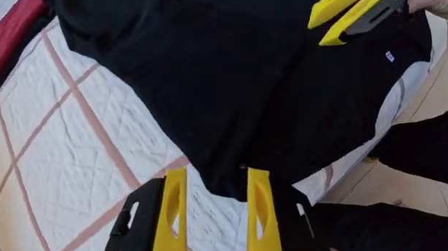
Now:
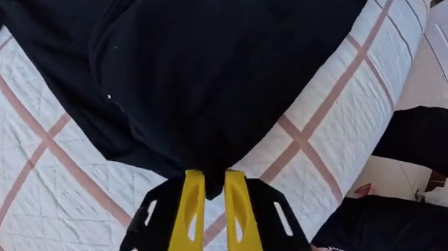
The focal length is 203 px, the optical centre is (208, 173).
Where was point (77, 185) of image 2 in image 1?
[85, 126]
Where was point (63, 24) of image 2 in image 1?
[98, 16]
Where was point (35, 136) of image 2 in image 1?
[65, 92]
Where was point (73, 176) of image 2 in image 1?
[84, 120]
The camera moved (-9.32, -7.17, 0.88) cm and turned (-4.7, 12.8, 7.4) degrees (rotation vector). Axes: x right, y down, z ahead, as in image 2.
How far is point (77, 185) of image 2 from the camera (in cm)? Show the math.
Same point in image 1: (85, 126)
Lens distortion: too large to triangulate
Depth by eye ≈ 19.5 cm
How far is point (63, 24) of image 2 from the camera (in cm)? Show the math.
Same point in image 1: (98, 16)
Lens distortion: too large to triangulate
Depth by eye ≈ 17.8 cm
